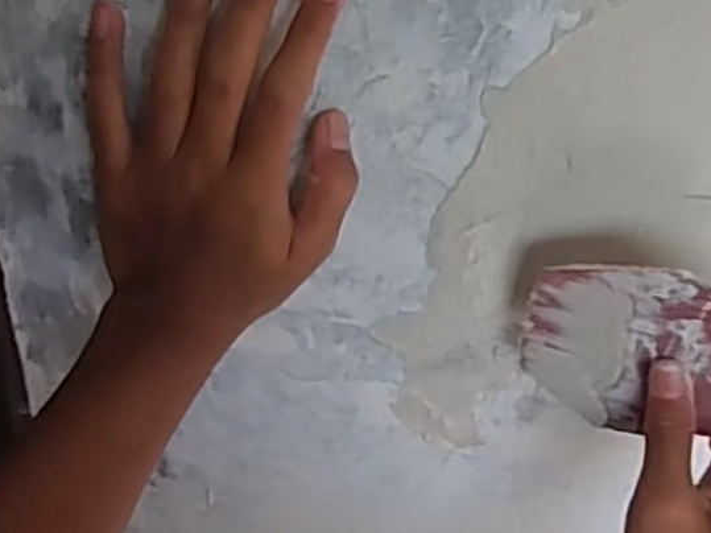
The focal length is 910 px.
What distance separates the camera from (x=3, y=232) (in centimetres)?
40.9

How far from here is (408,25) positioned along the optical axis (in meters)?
0.34

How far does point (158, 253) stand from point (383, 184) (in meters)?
0.10

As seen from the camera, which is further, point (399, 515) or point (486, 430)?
point (399, 515)

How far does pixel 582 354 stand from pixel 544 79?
0.13 metres

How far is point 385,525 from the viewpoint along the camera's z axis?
1.829 ft

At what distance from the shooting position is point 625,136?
0.37 metres

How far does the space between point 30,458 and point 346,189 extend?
16.4cm

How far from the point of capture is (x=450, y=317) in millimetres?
439

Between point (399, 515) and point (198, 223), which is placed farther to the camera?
point (399, 515)

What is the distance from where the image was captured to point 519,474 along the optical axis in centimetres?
52.3

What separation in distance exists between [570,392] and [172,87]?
22.9 cm

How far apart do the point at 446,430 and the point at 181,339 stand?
0.18m

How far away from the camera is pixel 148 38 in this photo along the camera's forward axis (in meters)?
0.35

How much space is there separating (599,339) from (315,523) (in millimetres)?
238

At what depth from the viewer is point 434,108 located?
0.36 m

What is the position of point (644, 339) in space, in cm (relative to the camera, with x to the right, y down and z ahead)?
(12.3, 3.1, 38.8)

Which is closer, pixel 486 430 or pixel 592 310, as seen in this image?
pixel 592 310

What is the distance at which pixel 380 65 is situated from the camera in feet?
1.16

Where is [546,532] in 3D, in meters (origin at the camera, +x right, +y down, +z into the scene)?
(0.117, 0.163, 0.560)

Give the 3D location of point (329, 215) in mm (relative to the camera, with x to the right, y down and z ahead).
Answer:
(-11, -20, 368)

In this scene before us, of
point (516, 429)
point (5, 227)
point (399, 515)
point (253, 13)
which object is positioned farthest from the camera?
point (399, 515)

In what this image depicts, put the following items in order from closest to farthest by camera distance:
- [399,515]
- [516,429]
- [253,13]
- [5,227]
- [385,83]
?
[253,13] → [385,83] → [5,227] → [516,429] → [399,515]
